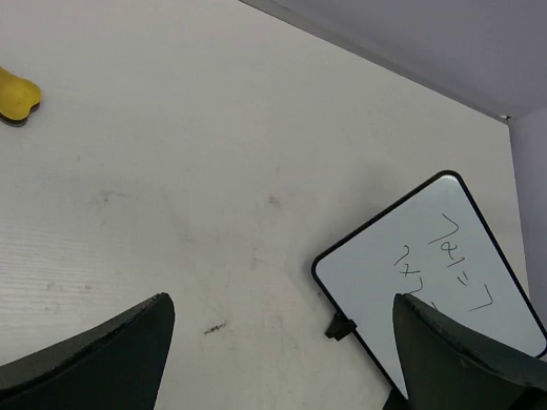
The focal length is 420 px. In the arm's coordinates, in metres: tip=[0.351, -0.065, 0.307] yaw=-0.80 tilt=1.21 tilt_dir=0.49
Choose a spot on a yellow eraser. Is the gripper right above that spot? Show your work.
Yellow eraser: at (11, 96)
Going straight down, the gripper lands at: (109, 330)
Error right in the image ≈ -0.105 m
Error up in the image ≈ 0.187 m
Image right, in the arm's axes = (cos(yaw), sin(yaw)) = (cos(-0.80), sin(-0.80)) = (0.697, -0.717)
Image up, in the arm's axes = (-sin(yaw), cos(yaw)) = (0.717, 0.697)
Move = error right × image right + error up × image up = -0.105 × (0.697, -0.717) + 0.187 × (0.717, 0.697) = (0.061, 0.206) m
Goal = tip + move = (0.351, -0.065) + (0.061, 0.206) = (0.412, 0.141) m
Length of the move = √(0.061² + 0.206²) = 0.215 m
Lined up (within 0.02 m)? 0.215 ≥ 0.02, so no
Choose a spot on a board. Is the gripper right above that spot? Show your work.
Board: at (429, 246)
Going straight down, the gripper lands at: (109, 330)
Error right in the image ≈ 0.330 m
Error up in the image ≈ 0.112 m
Image right, in the arm's axes = (cos(yaw), sin(yaw)) = (cos(-0.80), sin(-0.80)) = (0.697, -0.717)
Image up, in the arm's axes = (-sin(yaw), cos(yaw)) = (0.717, 0.697)
Move = error right × image right + error up × image up = 0.330 × (0.697, -0.717) + 0.112 × (0.717, 0.697) = (0.310, -0.159) m
Goal = tip + move = (0.351, -0.065) + (0.310, -0.159) = (0.661, -0.224) m
Length of the move = √(0.310² + (-0.159)²) = 0.348 m
Lined up (within 0.02 m)? 0.348 ≥ 0.02, so no
